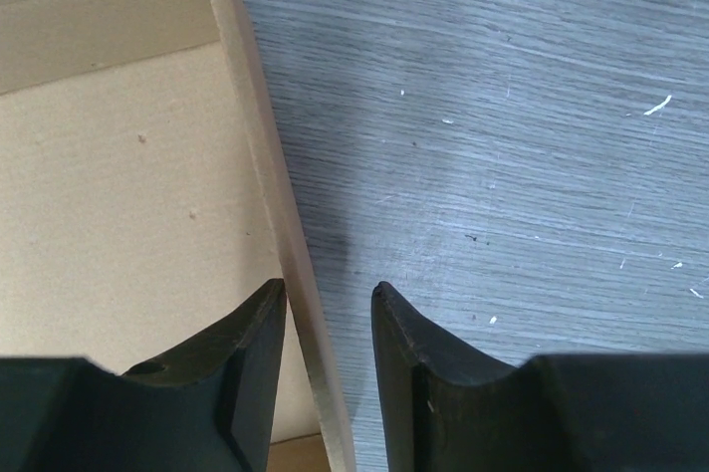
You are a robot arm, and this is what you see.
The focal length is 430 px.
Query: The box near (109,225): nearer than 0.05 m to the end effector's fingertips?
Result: no
